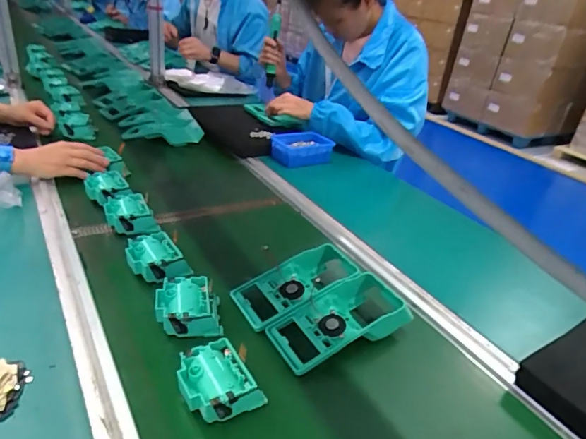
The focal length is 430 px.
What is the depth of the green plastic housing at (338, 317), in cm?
55.8
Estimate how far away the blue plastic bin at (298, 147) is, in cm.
109.2
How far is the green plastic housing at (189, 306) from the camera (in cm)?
54.2
